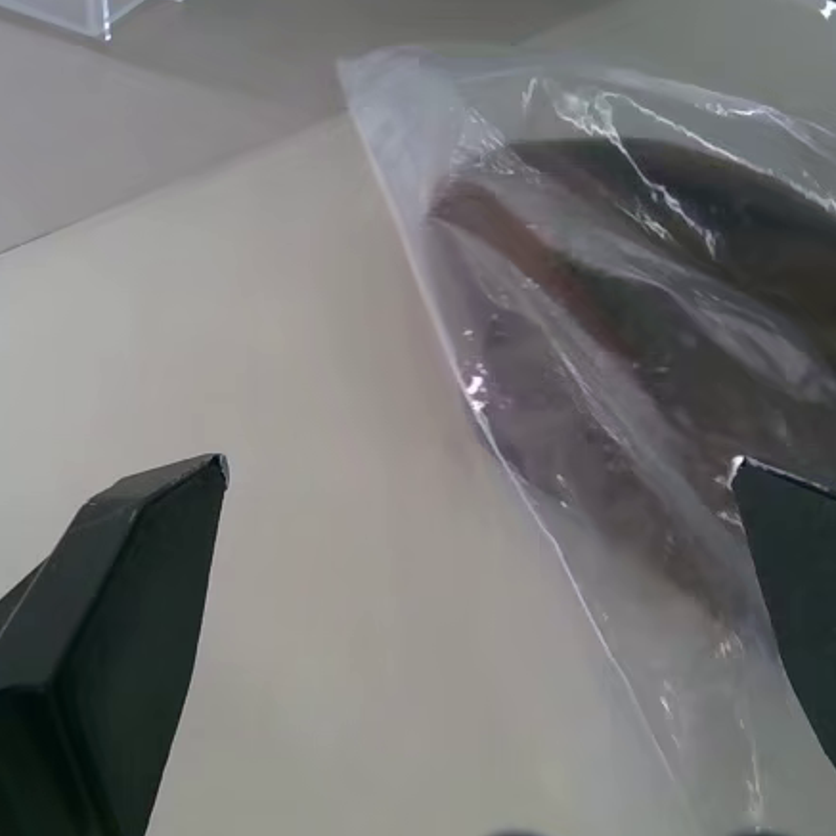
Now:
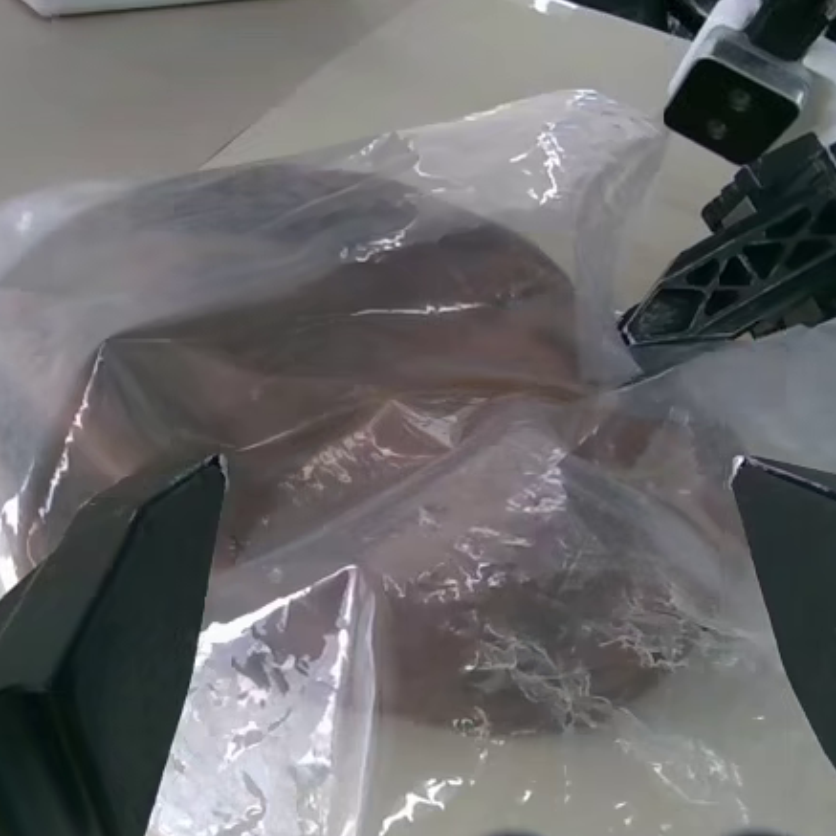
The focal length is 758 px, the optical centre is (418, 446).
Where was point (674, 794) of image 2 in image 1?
hidden
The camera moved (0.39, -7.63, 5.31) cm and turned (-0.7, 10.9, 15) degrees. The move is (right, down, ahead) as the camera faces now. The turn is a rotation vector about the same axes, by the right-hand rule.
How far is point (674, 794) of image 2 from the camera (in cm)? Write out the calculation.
Match in image 1: hidden, so can't triangulate
Depth by eye ~ 15.5 cm
